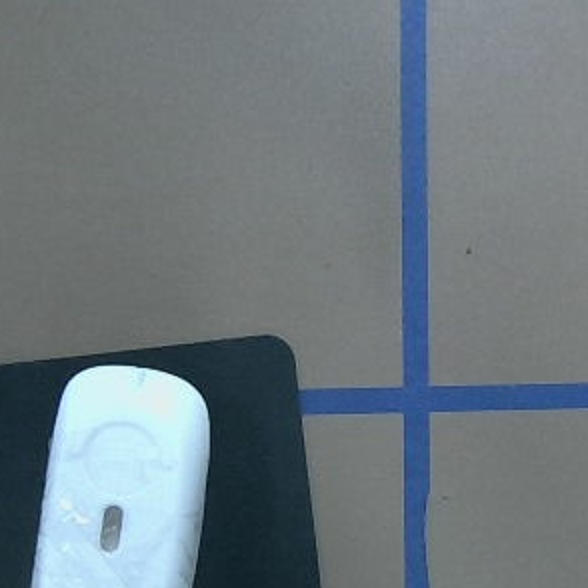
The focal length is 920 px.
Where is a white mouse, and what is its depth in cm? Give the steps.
Location: (119, 529)
Edges: (40, 514), (199, 535)
Apparent size = √((199 − 40)² + (535 − 514)²) = 160 px
Real size ≈ 5.4 cm
Distance = focal length × real size ÷ apparent size = 920 × 5.4 ÷ 160 = 31.1 cm
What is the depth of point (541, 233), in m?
0.36
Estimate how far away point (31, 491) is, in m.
0.34
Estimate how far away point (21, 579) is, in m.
0.34
